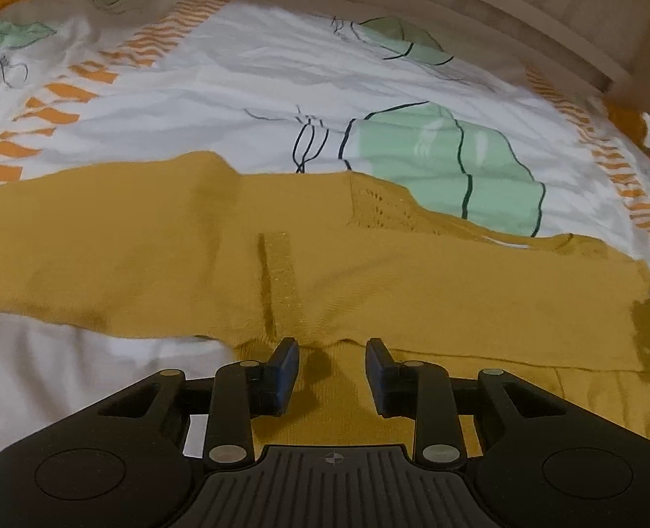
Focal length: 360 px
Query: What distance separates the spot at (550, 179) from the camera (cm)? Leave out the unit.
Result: 39.6
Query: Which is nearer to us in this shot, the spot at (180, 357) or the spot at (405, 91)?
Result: spot at (180, 357)
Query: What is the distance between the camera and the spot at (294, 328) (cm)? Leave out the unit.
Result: 18.6
